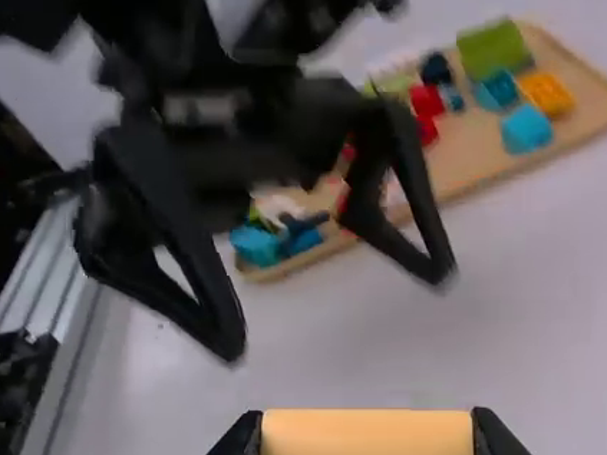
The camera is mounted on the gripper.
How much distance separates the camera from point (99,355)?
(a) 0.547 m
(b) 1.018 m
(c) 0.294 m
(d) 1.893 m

(a) 0.547 m

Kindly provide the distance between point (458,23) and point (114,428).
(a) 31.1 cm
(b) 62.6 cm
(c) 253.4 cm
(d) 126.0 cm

(b) 62.6 cm

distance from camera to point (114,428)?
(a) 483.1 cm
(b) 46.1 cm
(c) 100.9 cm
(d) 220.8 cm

(b) 46.1 cm

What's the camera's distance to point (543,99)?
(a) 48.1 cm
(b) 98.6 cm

(a) 48.1 cm

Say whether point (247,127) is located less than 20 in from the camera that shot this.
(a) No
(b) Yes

(b) Yes

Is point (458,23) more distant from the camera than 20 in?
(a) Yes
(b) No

(a) Yes

